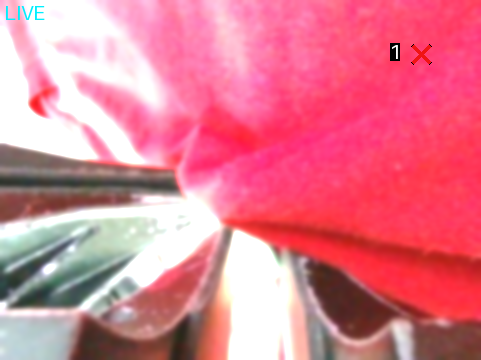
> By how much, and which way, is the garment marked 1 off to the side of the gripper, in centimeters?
right by 3.2
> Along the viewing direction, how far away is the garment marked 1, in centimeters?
8.5
